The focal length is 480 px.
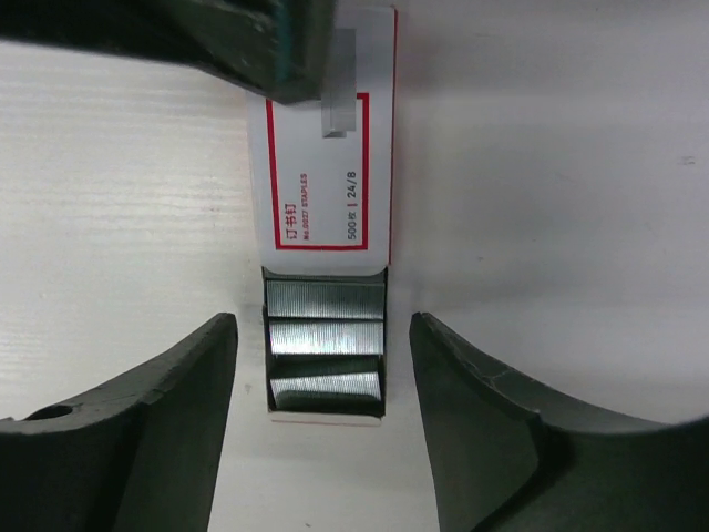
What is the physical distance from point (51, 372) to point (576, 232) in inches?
7.33

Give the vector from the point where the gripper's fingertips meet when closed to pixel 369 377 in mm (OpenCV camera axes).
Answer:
(15, 19, 7)

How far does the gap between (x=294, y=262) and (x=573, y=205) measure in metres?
0.084

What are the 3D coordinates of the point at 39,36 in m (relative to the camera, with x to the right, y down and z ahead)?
(-0.047, -0.034, 0.068)

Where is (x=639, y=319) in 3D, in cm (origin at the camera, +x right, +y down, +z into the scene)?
(9.1, 1.7, 15.8)

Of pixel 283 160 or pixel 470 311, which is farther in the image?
pixel 470 311

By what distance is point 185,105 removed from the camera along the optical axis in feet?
0.440

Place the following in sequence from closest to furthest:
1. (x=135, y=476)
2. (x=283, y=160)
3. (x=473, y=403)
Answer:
(x=135, y=476)
(x=473, y=403)
(x=283, y=160)

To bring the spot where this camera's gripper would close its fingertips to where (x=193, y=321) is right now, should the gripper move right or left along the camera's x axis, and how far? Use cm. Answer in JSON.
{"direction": "left", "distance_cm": 4.5}

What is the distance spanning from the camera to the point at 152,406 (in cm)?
7.7

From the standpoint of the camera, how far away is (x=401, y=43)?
0.420 ft

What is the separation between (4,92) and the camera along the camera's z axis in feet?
0.436

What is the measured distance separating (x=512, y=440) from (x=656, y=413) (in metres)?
0.132

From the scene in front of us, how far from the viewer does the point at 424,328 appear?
5.25 inches

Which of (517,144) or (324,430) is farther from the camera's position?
(324,430)

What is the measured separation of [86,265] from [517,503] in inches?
5.64

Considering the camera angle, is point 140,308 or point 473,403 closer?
point 473,403

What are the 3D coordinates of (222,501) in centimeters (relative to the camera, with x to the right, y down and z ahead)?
(-5.4, 9.6, 19.1)

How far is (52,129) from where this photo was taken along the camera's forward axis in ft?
0.448

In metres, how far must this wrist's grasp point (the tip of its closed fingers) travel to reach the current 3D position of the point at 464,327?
0.047

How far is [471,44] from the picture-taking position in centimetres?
12.8

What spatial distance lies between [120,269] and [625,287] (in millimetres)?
162

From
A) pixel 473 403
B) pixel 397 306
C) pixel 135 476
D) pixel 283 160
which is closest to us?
pixel 135 476

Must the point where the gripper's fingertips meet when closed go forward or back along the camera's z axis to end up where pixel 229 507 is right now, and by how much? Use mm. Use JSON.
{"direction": "forward", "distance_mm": 43}

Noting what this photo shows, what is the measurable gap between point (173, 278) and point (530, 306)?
11.6 cm

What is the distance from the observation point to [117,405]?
0.247ft

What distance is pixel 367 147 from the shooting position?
0.422 ft
